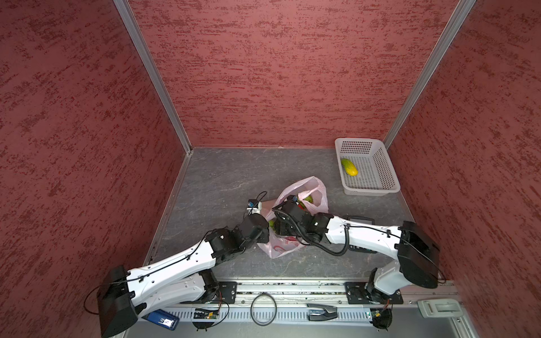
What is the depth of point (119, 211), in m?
0.729
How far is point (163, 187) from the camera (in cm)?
101.7
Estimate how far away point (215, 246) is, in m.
0.530
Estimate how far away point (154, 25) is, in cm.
78.2
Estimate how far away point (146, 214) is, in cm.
87.8
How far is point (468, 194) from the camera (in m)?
0.720
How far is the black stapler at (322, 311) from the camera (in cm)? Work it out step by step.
Opposite edges: (308, 311), (337, 311)
Physical size ≈ 10.1 cm
Size in pixels = 337 − 308 = 29 px
Focal length ≈ 200 px
Distance = focal length × physical size ÷ size in pixels = 200 × 10.1 ÷ 29 = 69.7 cm
